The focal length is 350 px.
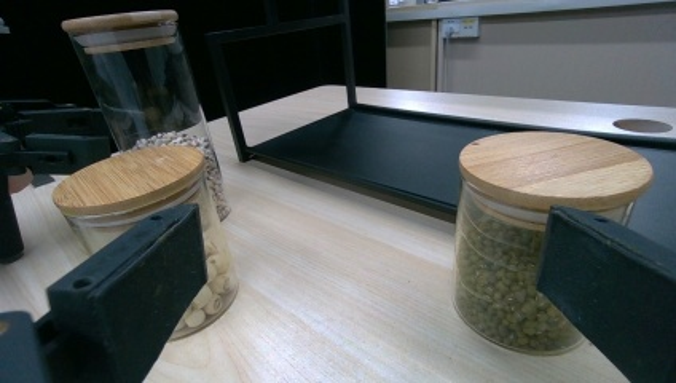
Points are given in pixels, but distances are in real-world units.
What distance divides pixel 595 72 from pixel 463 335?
1757mm

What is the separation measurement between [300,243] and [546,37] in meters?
1.769

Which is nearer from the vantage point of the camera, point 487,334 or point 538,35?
point 487,334

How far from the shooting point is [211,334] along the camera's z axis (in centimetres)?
17.4

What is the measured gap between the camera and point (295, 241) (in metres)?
0.237

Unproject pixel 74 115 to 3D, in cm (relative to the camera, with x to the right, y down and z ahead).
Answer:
(-20.7, -5.9, 27.0)

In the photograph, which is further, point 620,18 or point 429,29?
point 429,29

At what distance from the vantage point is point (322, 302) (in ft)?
0.607

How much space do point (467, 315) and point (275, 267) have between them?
113mm

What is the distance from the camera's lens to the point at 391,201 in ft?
0.900

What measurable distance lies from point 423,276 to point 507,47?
1.812 metres

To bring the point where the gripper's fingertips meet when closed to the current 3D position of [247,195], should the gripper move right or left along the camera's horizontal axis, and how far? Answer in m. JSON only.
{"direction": "left", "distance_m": 0.088}

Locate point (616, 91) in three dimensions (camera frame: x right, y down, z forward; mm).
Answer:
(1162, -416, 1436)

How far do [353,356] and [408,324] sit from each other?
3.1cm

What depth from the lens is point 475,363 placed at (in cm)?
14.6

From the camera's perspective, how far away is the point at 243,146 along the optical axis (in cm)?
37.8

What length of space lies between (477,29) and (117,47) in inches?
73.75

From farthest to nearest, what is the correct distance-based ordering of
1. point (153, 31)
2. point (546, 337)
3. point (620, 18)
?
point (620, 18)
point (153, 31)
point (546, 337)

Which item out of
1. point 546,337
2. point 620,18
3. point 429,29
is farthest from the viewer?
point 429,29

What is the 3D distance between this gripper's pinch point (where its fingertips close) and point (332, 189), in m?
0.190

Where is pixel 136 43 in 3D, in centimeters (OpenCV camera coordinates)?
(-12.3, -9.0, 21.0)

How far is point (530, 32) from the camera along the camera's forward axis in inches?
61.91

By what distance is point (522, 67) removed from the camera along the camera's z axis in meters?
1.644

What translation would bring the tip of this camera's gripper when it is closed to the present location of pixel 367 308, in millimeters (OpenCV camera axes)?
(6, 54, 66)

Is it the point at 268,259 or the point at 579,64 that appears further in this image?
the point at 579,64

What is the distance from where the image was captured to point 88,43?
0.665ft

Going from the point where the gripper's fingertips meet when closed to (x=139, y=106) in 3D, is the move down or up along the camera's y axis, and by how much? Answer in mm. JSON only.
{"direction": "up", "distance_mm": 61}
